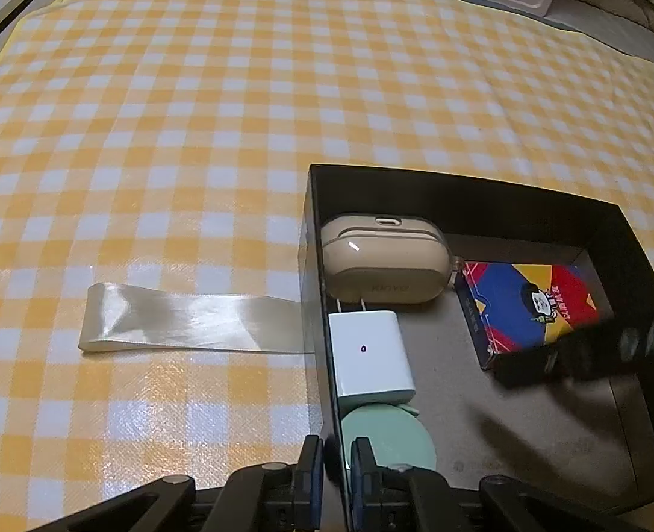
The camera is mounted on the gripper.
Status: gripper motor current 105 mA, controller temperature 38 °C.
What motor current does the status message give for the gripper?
The gripper motor current is 105 mA.
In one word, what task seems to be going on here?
Unboxing
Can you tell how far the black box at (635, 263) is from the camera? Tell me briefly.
Its depth is about 9.1 inches.
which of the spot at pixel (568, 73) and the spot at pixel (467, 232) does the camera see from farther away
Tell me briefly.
Probably the spot at pixel (568, 73).
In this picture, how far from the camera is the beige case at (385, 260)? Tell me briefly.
Maybe 8.8 inches.
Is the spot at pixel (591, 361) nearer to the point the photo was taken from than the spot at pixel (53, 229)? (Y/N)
Y
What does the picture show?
An open black box on a yellow and white checked tablecloth holds a beige case, a white plug adapter, a round pale green object and a small colourful box, with a pale ribbon to its left and black gripper jaws at the bottom edge.
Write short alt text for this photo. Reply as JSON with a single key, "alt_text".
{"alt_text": "Black gripper jaws at the edge of an open black box holding small items on a yellow and white checked cloth"}
